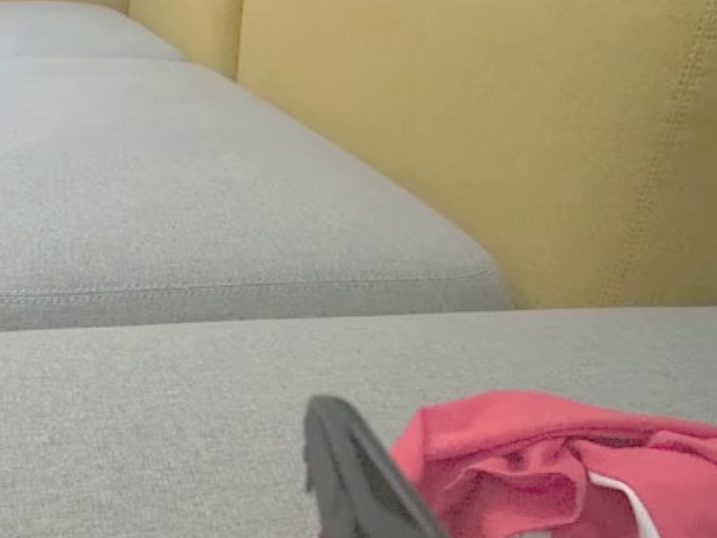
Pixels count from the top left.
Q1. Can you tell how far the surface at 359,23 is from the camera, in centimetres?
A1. 118.9 cm or so.

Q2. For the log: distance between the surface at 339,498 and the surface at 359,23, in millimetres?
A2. It comes to 1157 mm.

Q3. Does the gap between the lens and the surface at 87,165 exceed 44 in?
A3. No.

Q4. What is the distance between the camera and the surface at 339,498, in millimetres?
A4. It's 92 mm away.

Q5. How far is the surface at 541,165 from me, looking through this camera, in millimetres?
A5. Maybe 845 mm.

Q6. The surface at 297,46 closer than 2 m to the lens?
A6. Yes.

